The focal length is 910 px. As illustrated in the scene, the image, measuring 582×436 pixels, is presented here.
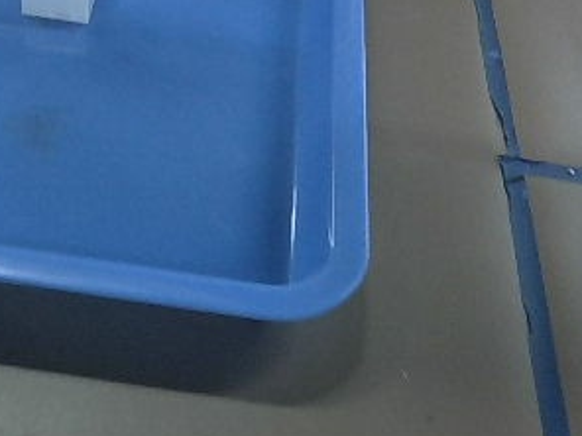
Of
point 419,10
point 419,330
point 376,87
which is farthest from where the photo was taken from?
point 419,10

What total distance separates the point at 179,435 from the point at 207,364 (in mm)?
30

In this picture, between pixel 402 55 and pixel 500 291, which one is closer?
pixel 500 291

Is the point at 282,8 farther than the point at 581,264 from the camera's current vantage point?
Yes

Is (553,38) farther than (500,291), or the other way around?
(553,38)

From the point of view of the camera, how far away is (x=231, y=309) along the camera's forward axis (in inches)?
11.92

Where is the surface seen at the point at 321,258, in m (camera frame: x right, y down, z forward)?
(0.011, 0.015, 0.329)

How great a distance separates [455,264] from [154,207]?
12.5cm

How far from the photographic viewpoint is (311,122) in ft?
1.294

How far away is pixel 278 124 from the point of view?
1.355 ft

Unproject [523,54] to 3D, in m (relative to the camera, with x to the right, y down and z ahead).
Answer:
(0.118, -0.083, 0.482)

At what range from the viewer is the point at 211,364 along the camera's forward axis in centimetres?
32.2

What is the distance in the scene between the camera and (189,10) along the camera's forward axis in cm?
45.8

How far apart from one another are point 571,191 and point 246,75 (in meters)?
0.156

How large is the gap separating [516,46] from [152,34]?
0.615 ft

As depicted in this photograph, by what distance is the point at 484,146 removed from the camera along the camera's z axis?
430 millimetres

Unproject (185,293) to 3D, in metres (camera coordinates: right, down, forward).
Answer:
(-0.035, 0.025, 0.302)

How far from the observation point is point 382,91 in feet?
1.457

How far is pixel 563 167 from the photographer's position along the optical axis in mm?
429

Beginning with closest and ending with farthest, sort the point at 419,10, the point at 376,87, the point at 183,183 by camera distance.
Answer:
1. the point at 183,183
2. the point at 376,87
3. the point at 419,10

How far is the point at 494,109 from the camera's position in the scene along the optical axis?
450mm

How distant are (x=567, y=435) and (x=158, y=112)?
21.4 cm

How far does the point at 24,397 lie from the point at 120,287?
0.051 metres
